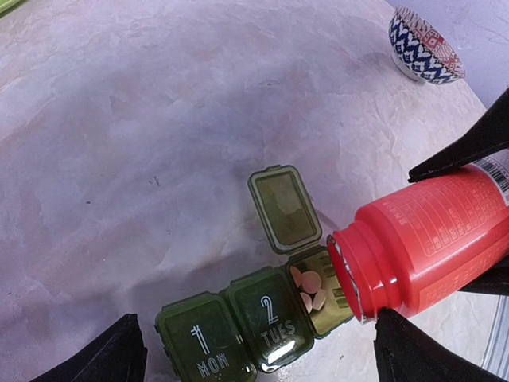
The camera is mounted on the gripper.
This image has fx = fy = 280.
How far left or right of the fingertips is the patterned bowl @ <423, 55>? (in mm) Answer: Approximately 175 mm right.
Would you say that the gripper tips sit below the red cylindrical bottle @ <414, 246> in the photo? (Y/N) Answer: Y.
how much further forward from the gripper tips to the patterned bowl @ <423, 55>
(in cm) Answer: Around 20.8 cm forward.
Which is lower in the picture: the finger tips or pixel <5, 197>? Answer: In the picture, the finger tips appear lower than pixel <5, 197>.
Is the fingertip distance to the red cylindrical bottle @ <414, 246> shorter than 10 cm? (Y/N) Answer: Y
